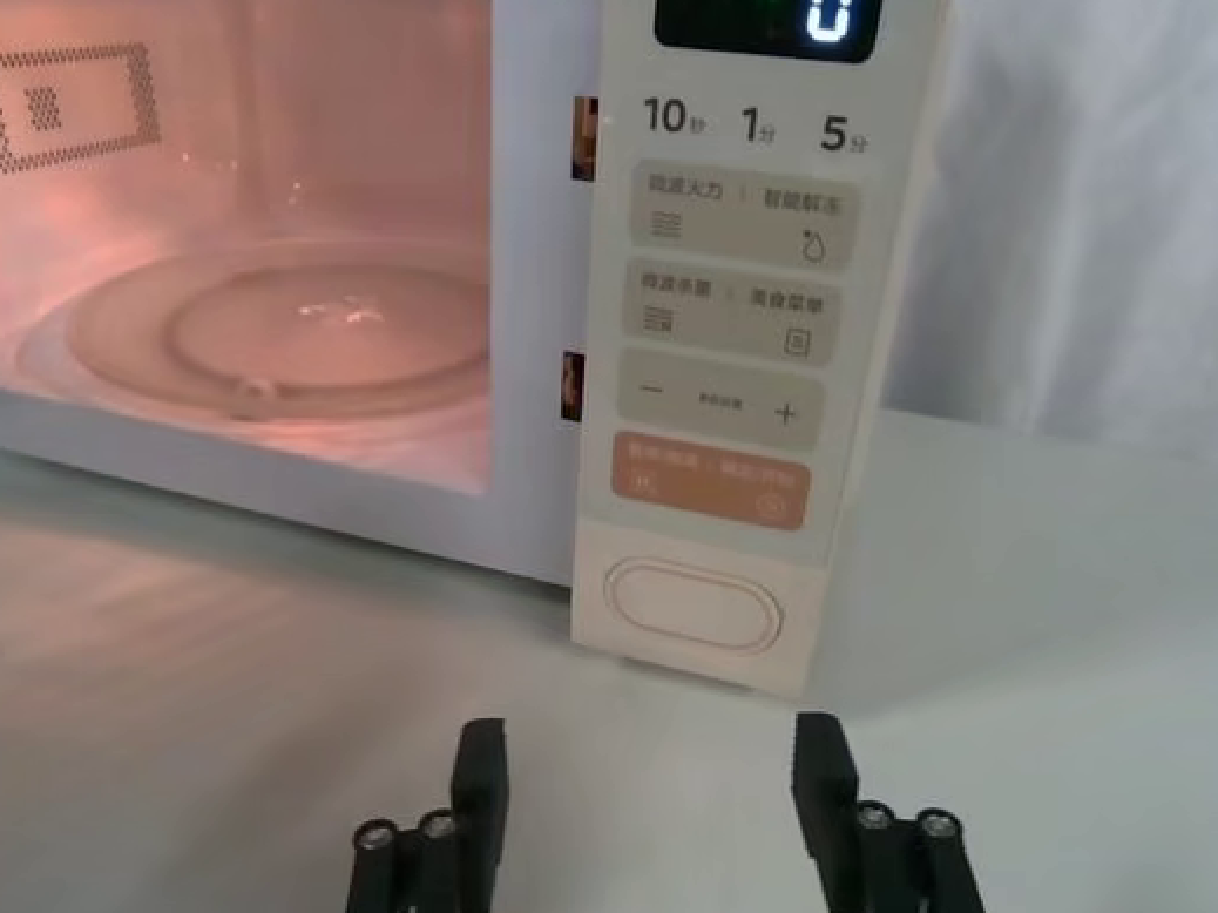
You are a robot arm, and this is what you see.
How long is the button at its longest point in centimetres?

5.8

Please identify which of the button and the control panel is nearest the camera.

control panel

